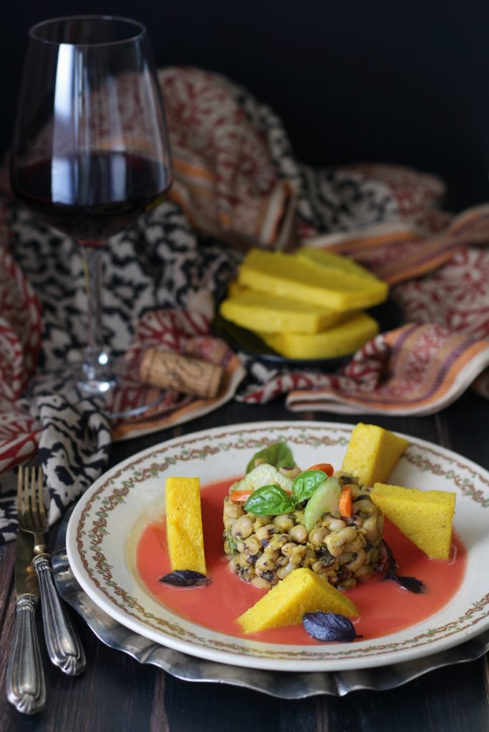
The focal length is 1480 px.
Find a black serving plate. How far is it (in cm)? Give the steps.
Location: (273, 357)
Endpoints: (230, 345), (402, 324)
Size in the image = sqrt((402 - 230)^2 + (345 - 324)^2) = 173 px
Physical size ≈ 10.8 cm
Distance = focal length * physical size / size in the image = 1480 * 10.8 / 173 = 92.4 cm
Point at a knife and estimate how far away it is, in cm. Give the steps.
Location: (26, 636)
Endpoints: (24, 532), (27, 713)
Size in the image = sqrt((27 - 24)^2 + (713 - 532)^2) = 181 px
Physical size ≈ 8.0 cm
Distance = focal length * physical size / size in the image = 1480 * 8.0 / 181 = 65.4 cm
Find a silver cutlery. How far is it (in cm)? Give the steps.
Location: (41, 565)
Endpoints: (21, 467), (69, 674)
Size in the image = sqrt((69 - 21)^2 + (674 - 467)^2) = 212 px
Physical size ≈ 9.8 cm
Distance = focal length * physical size / size in the image = 1480 * 9.8 / 212 = 68.4 cm
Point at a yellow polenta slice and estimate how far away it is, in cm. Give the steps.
Location: (308, 281)
Endpoints: (240, 266), (385, 299)
Size in the image = sqrt((385 - 240)^2 + (299 - 266)^2) = 149 px
Physical size ≈ 9.5 cm
Distance = focal length * physical size / size in the image = 1480 * 9.5 / 149 = 94.4 cm
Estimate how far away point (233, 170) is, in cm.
107.1
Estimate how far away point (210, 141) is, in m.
1.098
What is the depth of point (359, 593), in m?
0.677
